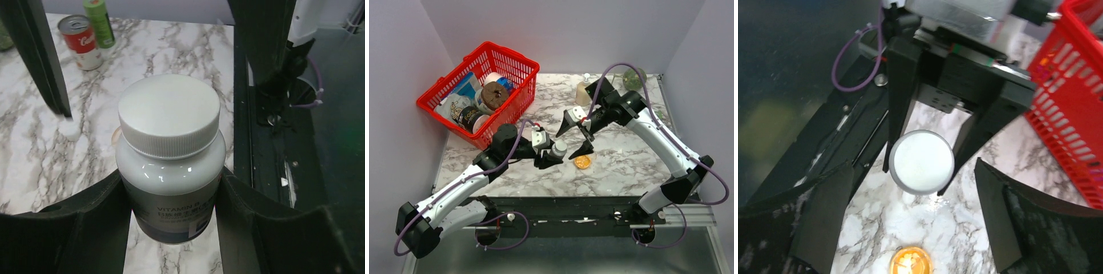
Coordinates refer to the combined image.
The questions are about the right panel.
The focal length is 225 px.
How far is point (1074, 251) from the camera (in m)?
0.056
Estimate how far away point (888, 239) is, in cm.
41.2
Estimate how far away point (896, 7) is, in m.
0.382
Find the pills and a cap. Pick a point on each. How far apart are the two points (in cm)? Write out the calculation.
Pills: pixel (909, 262), depth ≈ 40.2 cm
Cap: pixel (920, 161), depth ≈ 14.6 cm
Difference across the image ≈ 21.1 cm
Depth difference = 40.2 - 14.6 = 25.6 cm
Total distance = √(difference across the image² + depth difference²) = √(21.1² + 25.6²) = 33.2 cm
